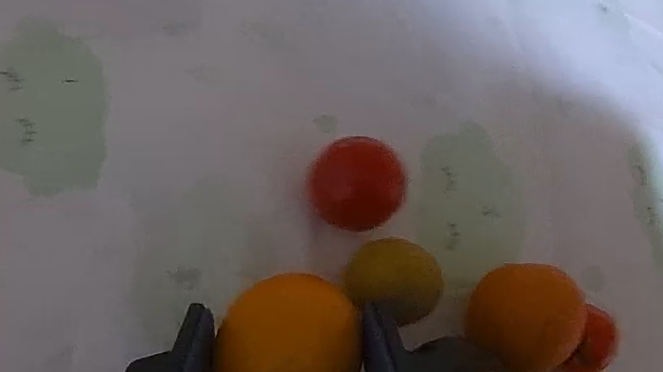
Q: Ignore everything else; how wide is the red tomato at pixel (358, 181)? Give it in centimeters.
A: 3.1 centimetres.
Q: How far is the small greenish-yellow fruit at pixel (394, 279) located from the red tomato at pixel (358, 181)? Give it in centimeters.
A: 3.0 centimetres.
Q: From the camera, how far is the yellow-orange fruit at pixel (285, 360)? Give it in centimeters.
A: 10.9 centimetres.
